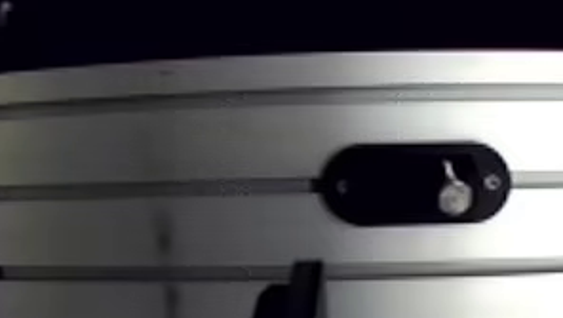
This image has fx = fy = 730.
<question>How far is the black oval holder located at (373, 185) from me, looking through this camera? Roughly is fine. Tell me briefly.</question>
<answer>40cm, roughly.</answer>
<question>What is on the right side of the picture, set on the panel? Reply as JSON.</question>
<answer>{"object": "oval plate with a small round metal piece"}</answer>
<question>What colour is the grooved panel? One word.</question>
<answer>Silver</answer>
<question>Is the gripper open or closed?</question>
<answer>It isn't clear from this photo whether the gripper is open or closed.</answer>
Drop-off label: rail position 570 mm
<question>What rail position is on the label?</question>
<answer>The label gives a rail position of 570 mm.</answer>
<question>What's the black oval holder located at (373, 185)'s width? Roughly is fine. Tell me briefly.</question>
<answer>Roughly 4cm.</answer>
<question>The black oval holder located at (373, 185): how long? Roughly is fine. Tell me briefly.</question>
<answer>Around 11cm, longest side.</answer>
